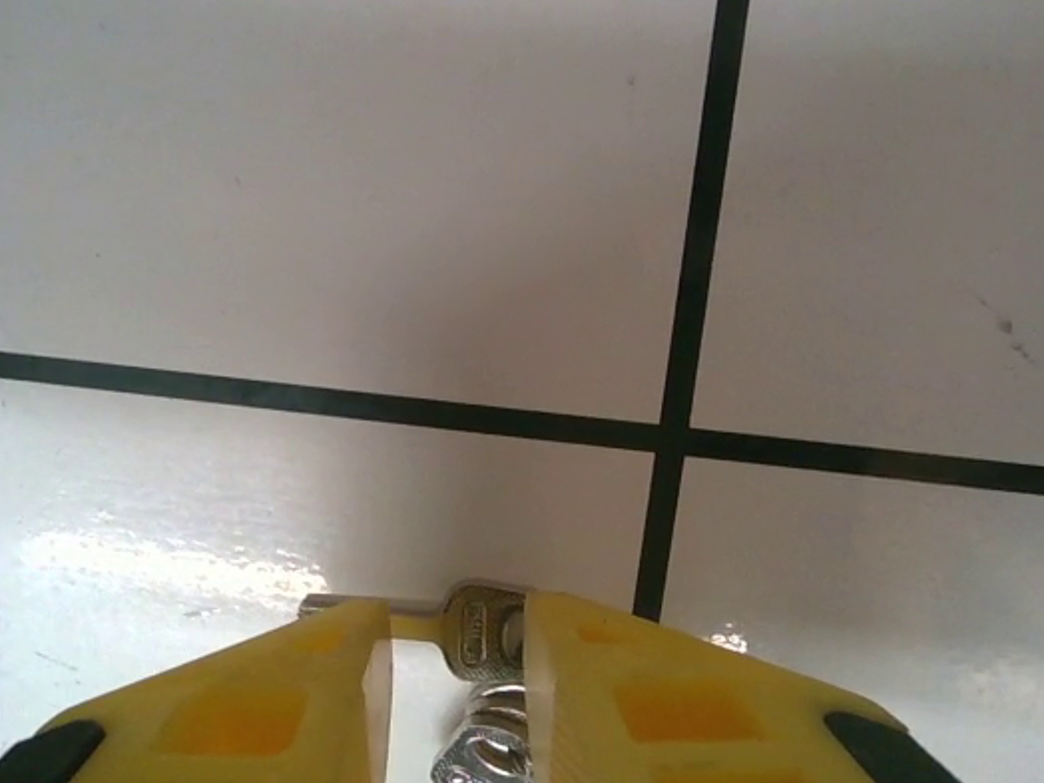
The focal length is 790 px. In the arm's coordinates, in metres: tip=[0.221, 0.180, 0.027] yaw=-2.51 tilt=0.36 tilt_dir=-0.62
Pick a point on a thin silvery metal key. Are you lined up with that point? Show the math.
Thin silvery metal key: at (485, 626)
Going straight down, the gripper lands at: (469, 576)
Offset right in the image ~ 0.002 m
Offset up in the image ~ -0.008 m
Image right, in the arm's axes = (cos(yaw), sin(yaw)) = (cos(-2.51), sin(-2.51)) = (-0.807, -0.590)
Image up, in the arm's axes = (-sin(yaw), cos(yaw)) = (0.590, -0.807)
Move = offset right * image right + offset up * image up = 0.002 * (-0.807, -0.590) + (-0.008) * (0.590, -0.807) = (-0.006, 0.005) m
Target = tip + move = (0.221, 0.180) + (-0.006, 0.005) = (0.215, 0.185) m
Distance to move = sqrt((-0.006)**2 + 0.005**2) = 0.008 m
Lined up (within 0.02 m)? 0.008 < 0.02, so yes
